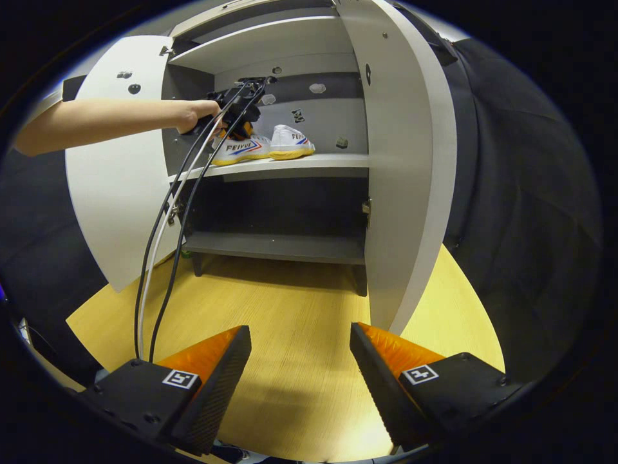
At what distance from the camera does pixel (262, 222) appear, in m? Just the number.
0.587

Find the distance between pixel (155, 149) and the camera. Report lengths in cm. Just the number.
34.0

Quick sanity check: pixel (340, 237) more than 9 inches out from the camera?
Yes

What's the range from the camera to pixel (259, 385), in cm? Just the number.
24.2

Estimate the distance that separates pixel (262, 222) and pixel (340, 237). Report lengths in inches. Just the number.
9.5

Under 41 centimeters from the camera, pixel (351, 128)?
No

